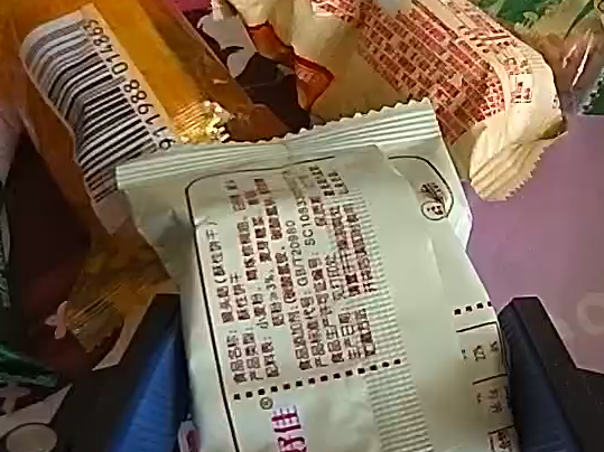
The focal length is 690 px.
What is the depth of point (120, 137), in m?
0.14
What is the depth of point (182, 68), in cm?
15.6
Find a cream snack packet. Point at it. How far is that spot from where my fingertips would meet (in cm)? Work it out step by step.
Where the fingertips would meet: pixel (344, 319), depth ≈ 12.9 cm
Cream snack packet: pixel (341, 336), depth ≈ 10.4 cm
Forward = object depth - fingertip depth = 10.4 - 12.9 = -2.5 cm
Right of the fingertips ≈ -0.1 cm
Down from the fingertips ≈ -0.4 cm
Straight-line distance = √(forward² + right² + down²) = √((-2.5)² + (-0.1)² + (-0.4)²) = 2.5 cm
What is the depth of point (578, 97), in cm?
18.0
